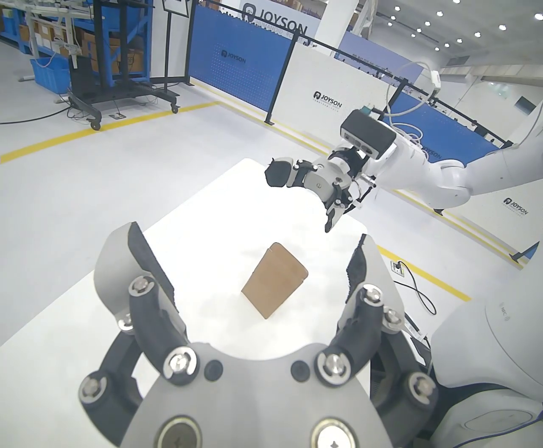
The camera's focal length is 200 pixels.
> How far back from the lens is the carton located at (276, 282) in inches? Return JSON.
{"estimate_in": 14.5}
> What's the z-distance of pixel (204, 245) from the camera in inches? Return JSON.
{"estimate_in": 19.5}
> For this image, determine the depth of pixel (344, 347). In inches, please. Return JSON.
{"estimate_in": 2.5}
> how far is it pixel (344, 347) to pixel (458, 362)
In inches, please. Return JSON.
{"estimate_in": 23.3}
> Which sits closer to the camera, pixel (130, 279) or pixel (62, 259), in this frame? Return JSON.
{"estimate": "pixel (130, 279)"}
